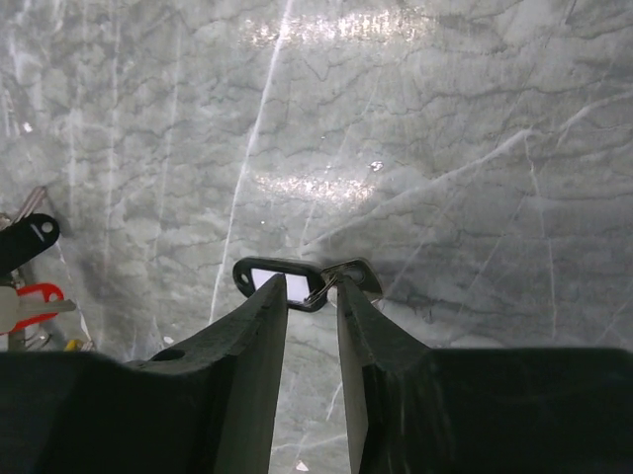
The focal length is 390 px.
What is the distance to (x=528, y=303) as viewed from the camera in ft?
0.419

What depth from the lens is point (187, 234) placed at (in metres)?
0.188

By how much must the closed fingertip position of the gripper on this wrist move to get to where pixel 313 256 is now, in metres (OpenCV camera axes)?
(0.001, -0.010, 0.010)

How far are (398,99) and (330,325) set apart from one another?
0.097m

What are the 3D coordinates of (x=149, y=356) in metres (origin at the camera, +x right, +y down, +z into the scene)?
(-0.112, 0.079, 0.249)

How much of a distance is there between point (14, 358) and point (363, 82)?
115 mm

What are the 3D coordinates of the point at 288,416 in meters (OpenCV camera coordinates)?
(-0.019, 0.098, 0.208)

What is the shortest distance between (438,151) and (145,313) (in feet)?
0.636

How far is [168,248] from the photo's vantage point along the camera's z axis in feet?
0.652

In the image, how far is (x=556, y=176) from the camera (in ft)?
0.361

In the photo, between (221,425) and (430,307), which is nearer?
(221,425)

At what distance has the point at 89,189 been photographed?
209 mm

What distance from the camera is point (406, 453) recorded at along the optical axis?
0.140 feet

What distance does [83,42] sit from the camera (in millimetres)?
171

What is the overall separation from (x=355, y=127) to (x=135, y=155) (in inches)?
4.43

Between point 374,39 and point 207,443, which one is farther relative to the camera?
point 374,39

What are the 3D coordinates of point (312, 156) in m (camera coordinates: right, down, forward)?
(-0.004, -0.029, 0.142)

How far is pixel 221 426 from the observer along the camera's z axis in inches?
2.42

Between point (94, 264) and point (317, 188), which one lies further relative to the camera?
point (94, 264)

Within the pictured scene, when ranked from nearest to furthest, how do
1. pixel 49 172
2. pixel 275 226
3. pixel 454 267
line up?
pixel 454 267 < pixel 275 226 < pixel 49 172

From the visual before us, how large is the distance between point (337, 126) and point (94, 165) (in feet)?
0.461

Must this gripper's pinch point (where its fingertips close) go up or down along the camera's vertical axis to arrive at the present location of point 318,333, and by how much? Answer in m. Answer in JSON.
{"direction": "down", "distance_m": 0.026}

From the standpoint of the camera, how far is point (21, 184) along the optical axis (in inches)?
9.41

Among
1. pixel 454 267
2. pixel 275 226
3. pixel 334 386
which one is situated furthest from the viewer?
pixel 334 386

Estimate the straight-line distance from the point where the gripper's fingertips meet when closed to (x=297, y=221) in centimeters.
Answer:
2.5

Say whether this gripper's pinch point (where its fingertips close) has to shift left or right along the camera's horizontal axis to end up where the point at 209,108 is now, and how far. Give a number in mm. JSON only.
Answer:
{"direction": "left", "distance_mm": 40}

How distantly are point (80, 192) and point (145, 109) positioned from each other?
0.260ft
